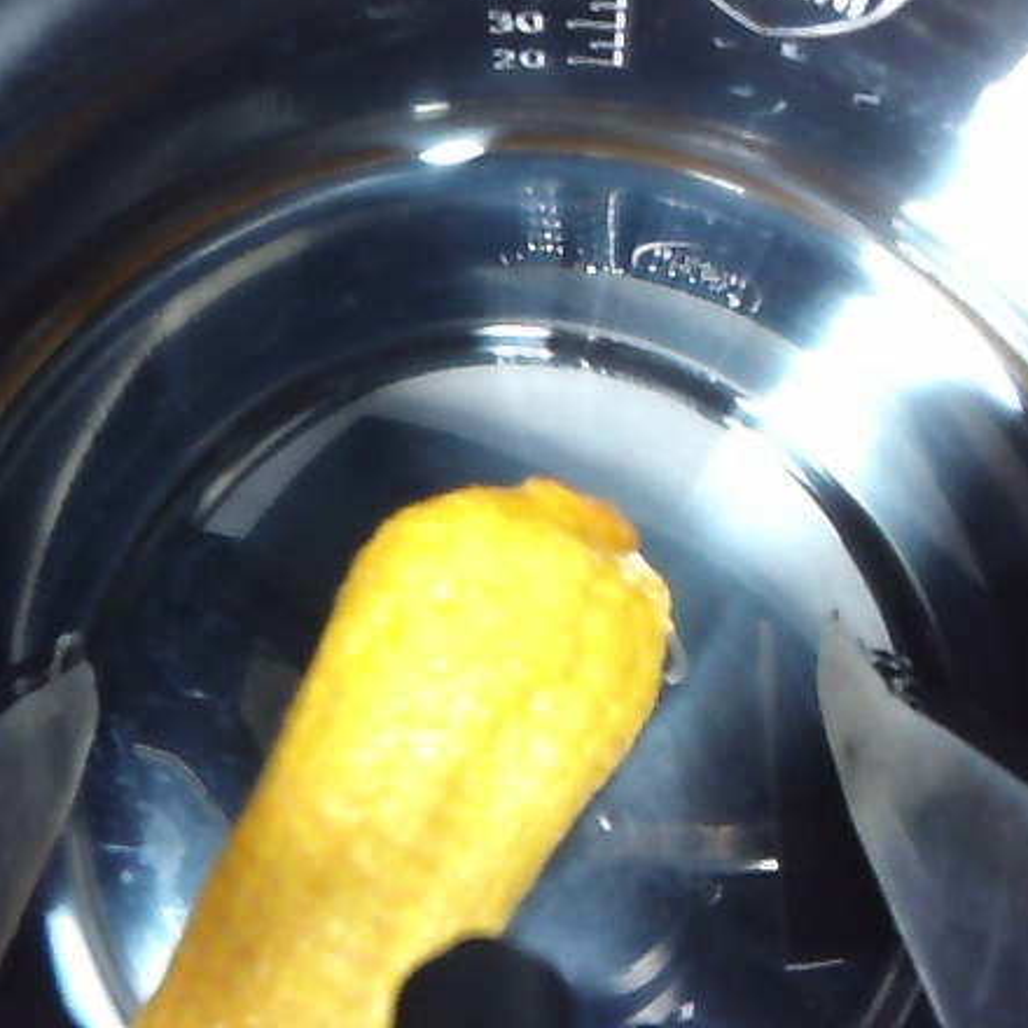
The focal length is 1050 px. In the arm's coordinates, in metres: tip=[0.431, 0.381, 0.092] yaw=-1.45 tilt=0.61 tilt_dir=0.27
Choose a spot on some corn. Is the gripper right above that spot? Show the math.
Corn: pixel (480, 688)
Spot straight below the gripper: (463, 666)
Offset right in the image: about 0.004 m
Offset up in the image: about -0.003 m
Image right, in the arm's axes = (cos(yaw), sin(yaw)) = (cos(-1.45), sin(-1.45)) = (0.121, -0.993)
Image up, in the arm's axes = (-sin(yaw), cos(yaw)) = (0.993, 0.121)
Move = offset right * image right + offset up * image up = 0.004 * (0.121, -0.993) + (-0.003) * (0.993, 0.121) = (-0.002, -0.004) m
New position = tip + move = (0.431, 0.381) + (-0.002, -0.004) = (0.429, 0.377) m
Distance to move = sqrt((-0.002)^2 + (-0.004)^2) = 0.004 m
Lined up (within 0.02 m)? 0.004 < 0.02, so yes
